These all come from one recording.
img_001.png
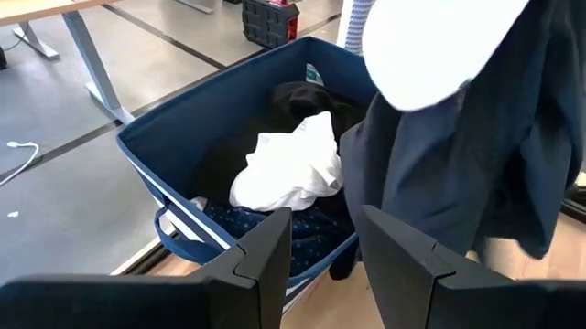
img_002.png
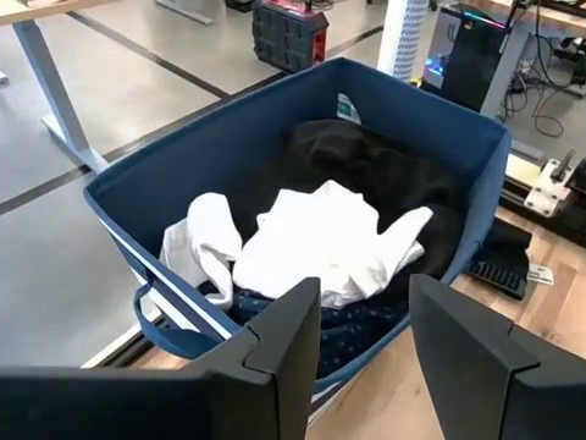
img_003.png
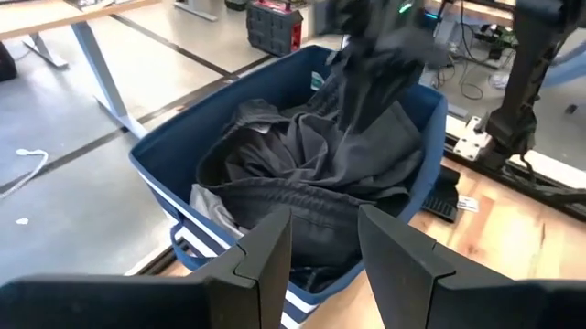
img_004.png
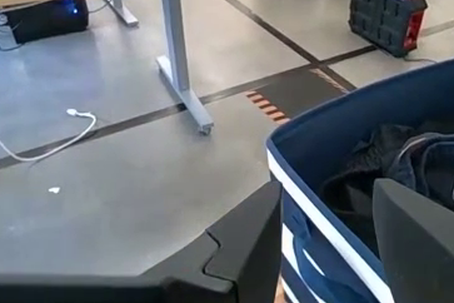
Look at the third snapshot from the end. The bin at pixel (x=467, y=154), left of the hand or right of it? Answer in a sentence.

The lateral correction needed for the bin at pixel (x=467, y=154) is to the right.

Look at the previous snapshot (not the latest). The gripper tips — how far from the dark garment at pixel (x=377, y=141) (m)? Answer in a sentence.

From the end effector fingertips to the dark garment at pixel (x=377, y=141) it is 0.267m.

